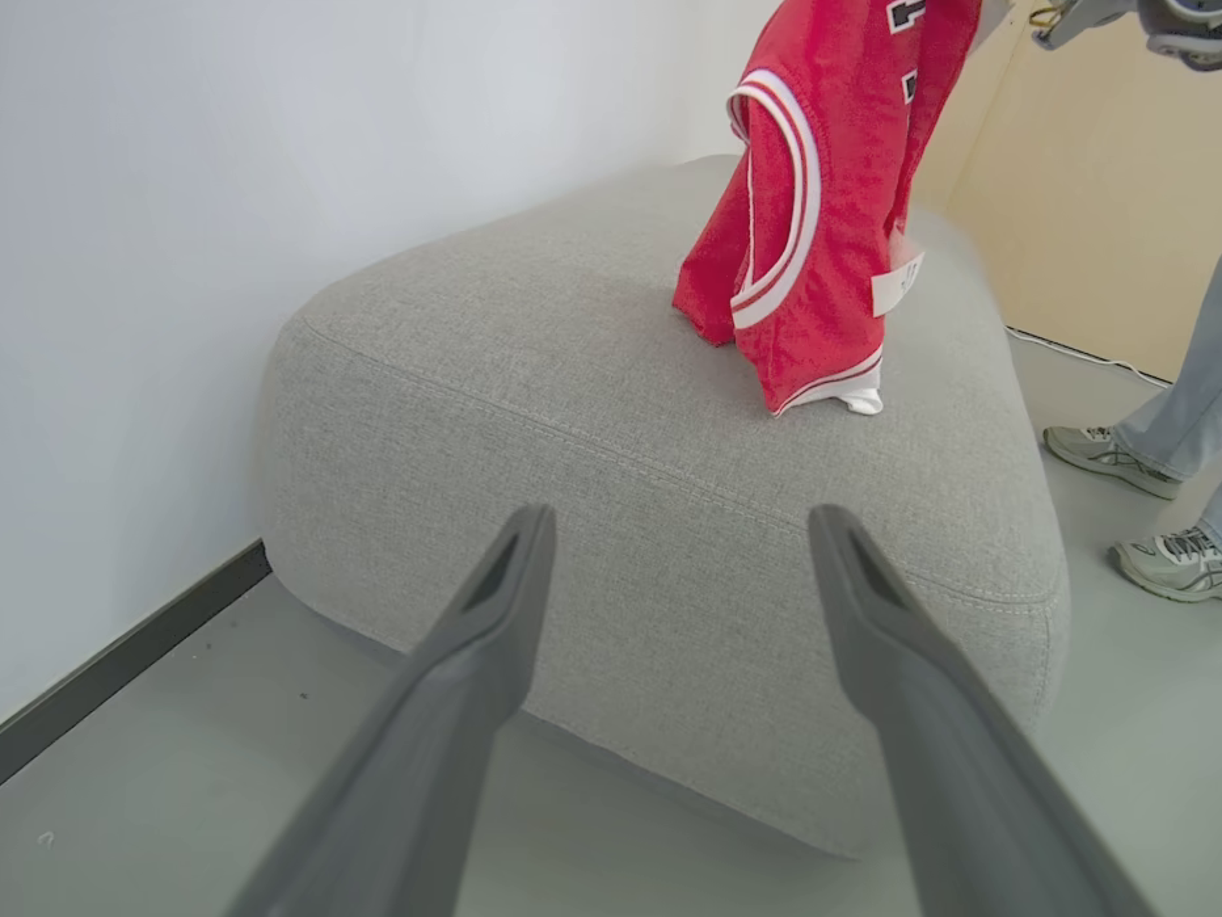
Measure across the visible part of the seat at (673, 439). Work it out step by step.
Real size ≈ 48.6 cm
Edges: (336, 283), (1069, 624)
Size in the image = √((1069 - 336)² + (624 - 283)²) = 808 px
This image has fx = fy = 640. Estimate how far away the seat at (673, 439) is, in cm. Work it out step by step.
Distance from the camera = focal length · real size / size in the image = 640 · 48.6 / 808 = 38.5 cm
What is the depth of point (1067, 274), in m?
1.553
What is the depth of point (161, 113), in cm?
35.4
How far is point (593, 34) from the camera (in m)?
0.711
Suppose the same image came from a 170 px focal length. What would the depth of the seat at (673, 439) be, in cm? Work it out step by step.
Distance from the camera = focal length · real size / size in the image = 170 · 48.6 / 808 = 10.2 cm
